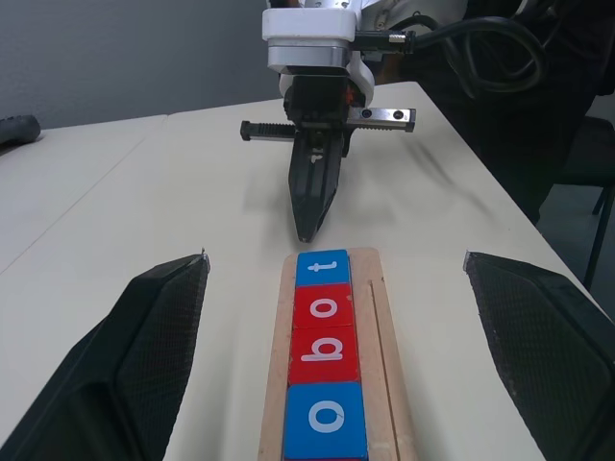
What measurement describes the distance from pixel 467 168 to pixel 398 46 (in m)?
0.163

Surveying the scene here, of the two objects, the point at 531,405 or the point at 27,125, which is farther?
the point at 27,125

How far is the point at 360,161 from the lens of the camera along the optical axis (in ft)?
1.193

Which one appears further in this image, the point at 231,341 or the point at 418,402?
the point at 231,341

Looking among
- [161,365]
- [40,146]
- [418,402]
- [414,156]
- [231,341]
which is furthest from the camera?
[40,146]

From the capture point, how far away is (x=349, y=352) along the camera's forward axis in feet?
0.558

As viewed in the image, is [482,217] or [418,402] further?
[482,217]

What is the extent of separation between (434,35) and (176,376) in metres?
0.216

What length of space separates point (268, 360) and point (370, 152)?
0.254m

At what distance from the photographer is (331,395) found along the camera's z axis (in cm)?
15.3

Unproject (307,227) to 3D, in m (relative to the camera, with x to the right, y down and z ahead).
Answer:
(0.001, -0.003, 0.244)

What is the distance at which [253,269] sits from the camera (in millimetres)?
248

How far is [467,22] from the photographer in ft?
0.655

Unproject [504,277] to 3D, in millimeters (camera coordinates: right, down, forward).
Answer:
(45, 10, 85)

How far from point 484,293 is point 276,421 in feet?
0.329

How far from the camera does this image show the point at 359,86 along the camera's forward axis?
0.809ft

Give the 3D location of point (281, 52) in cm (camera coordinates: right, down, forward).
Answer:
(-1.3, -9.2, 19.1)

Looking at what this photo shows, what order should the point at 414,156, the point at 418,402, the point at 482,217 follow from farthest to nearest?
the point at 414,156 > the point at 482,217 > the point at 418,402

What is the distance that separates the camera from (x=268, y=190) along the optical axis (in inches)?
13.27

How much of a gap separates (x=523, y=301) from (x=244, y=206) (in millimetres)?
263

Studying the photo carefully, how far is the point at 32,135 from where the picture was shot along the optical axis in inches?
22.51

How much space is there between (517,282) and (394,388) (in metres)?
0.095

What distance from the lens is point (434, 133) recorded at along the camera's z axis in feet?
1.311
